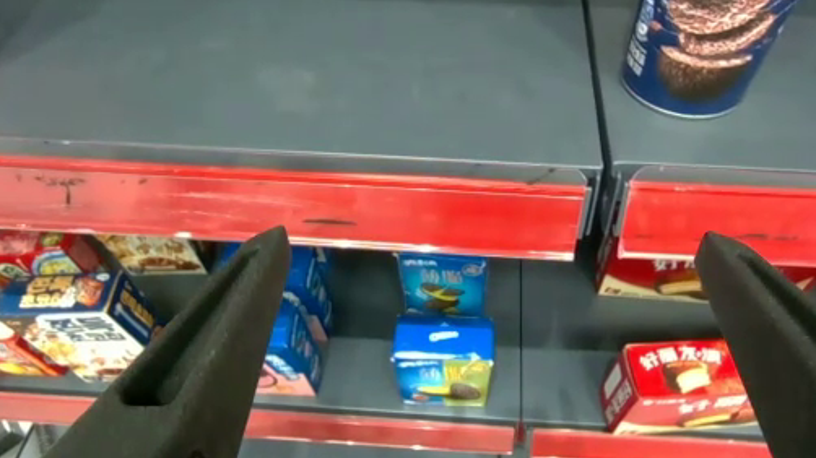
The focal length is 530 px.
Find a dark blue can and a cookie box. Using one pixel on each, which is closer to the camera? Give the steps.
Dark blue can: pixel (712, 12), depth ≈ 26.0 cm
Cookie box: pixel (441, 345), depth ≈ 51.6 cm
Depths: 26.0 < 51.6
Closer to the camera: dark blue can
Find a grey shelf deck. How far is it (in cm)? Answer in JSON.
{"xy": [340, 70], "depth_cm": 30.7}
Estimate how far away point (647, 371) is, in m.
0.511
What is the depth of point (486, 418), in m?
0.593
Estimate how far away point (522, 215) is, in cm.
28.3
